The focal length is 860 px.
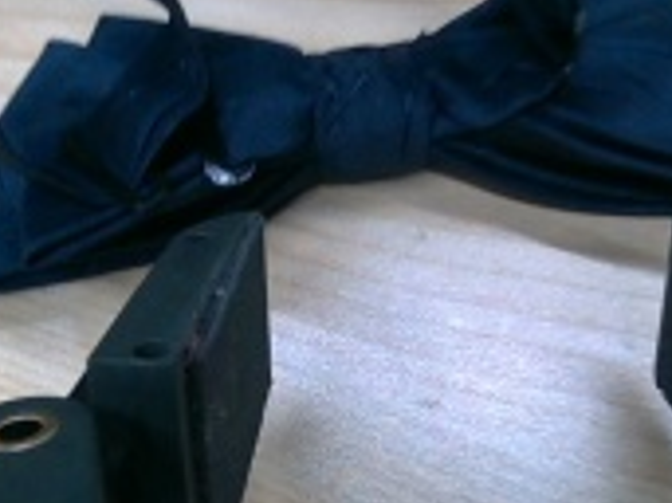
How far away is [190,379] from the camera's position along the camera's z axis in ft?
0.229

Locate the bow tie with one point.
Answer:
(367, 119)

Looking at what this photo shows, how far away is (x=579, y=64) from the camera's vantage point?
0.413ft

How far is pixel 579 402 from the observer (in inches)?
4.46

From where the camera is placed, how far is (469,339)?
0.392 ft

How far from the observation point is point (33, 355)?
0.124 meters

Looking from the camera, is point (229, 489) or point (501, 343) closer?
point (229, 489)

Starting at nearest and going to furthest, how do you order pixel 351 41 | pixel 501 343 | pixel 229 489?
pixel 229 489 → pixel 501 343 → pixel 351 41

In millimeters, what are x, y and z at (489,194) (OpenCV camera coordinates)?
(24, -9, 131)

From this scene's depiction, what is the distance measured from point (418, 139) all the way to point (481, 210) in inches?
0.57

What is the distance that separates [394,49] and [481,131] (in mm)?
20

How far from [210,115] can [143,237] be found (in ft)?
0.068

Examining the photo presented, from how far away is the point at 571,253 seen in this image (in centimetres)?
12.5

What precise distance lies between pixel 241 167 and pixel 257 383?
46 millimetres

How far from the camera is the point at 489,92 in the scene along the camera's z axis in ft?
0.414

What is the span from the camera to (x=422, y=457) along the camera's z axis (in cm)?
11.2

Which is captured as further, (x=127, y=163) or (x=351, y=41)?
(x=351, y=41)

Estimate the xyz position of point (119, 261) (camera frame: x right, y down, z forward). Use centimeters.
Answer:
(-3.2, 0.1, 12.9)
